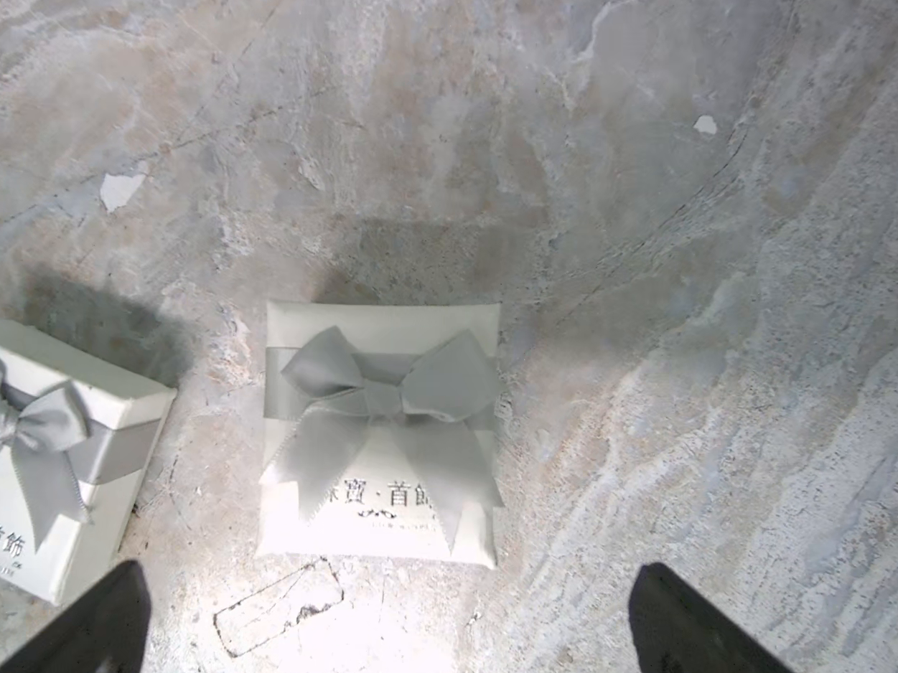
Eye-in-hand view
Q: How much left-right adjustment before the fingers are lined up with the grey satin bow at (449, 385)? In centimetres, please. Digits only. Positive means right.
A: 1.9
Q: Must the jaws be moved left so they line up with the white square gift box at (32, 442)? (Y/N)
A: Y.
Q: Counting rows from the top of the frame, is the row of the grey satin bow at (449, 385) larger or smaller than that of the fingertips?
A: Smaller.
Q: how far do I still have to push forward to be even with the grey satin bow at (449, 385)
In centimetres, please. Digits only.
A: 6.0
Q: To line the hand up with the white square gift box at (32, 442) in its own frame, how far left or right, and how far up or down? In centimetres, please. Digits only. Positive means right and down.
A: -12.2, 2.3
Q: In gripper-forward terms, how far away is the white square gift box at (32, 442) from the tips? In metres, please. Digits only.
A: 0.068
